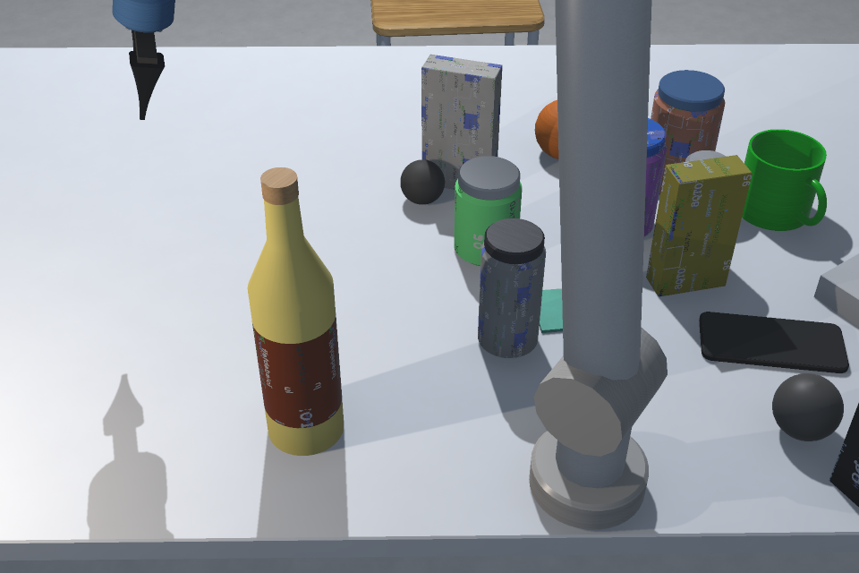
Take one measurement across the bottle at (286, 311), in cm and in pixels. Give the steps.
Physical span: about 7.3 cm
Edge pixels: (251, 314), (334, 308)
Apparent span = sqrt((334 - 251)^2 + (314 - 308)^2) = 83 px
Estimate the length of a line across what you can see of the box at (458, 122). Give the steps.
Physical span: about 9.7 cm
Edge pixels: (421, 121), (498, 124)
Apparent span = sqrt((498 - 421)^2 + (124 - 121)^2) = 77 px
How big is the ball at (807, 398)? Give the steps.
Physical span: about 6.4 cm
Edge pixels: (807, 373), (807, 440)
Apparent span = 440 - 373 = 67 px
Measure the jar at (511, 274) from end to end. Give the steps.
Physical span: about 15.1 cm
Edge pixels: (508, 357), (514, 219)
Apparent span = sqrt((514 - 508)^2 + (357 - 219)^2) = 138 px
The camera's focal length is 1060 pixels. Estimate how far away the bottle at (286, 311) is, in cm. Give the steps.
Distance = focal length * physical span / apparent span = 1060 * 7.3 / 83 = 93.2 cm
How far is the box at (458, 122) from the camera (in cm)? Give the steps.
Distance = focal length * physical span / apparent span = 1060 * 9.7 / 77 = 133.5 cm
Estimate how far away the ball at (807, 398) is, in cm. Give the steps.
Distance = focal length * physical span / apparent span = 1060 * 6.4 / 67 = 101.3 cm
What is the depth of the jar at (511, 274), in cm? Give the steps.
Distance = focal length * physical span / apparent span = 1060 * 15.1 / 138 = 116.0 cm
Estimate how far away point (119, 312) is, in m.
1.192
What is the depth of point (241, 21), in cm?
368.1
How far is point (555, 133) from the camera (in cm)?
137.9
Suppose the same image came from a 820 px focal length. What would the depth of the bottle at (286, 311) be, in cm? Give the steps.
Distance = focal length * physical span / apparent span = 820 * 7.3 / 83 = 72.1 cm
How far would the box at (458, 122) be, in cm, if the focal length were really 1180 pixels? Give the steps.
Distance = focal length * physical span / apparent span = 1180 * 9.7 / 77 = 148.6 cm
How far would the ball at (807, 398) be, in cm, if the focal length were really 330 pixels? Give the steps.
Distance = focal length * physical span / apparent span = 330 * 6.4 / 67 = 31.5 cm
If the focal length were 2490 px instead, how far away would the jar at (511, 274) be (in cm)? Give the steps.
Distance = focal length * physical span / apparent span = 2490 * 15.1 / 138 = 272.5 cm
